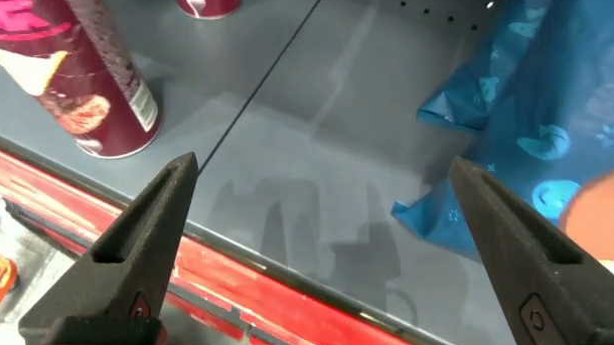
Euclidean distance the blue bag at pixel (546, 125) to the red strip at pixel (234, 276) ... 20 centimeters
the red strip at pixel (234, 276) depth (from camera) ... 23 centimeters
the blue bag at pixel (546, 125) camera range ... 16 centimeters
which nearer the surface at (613, 67) vs the surface at (439, 58) ... the surface at (613, 67)
distance camera to the surface at (124, 172) ... 25 centimeters
the surface at (483, 199) depth from viewpoint ... 10 centimeters
depth to the surface at (575, 77) ... 15 centimeters
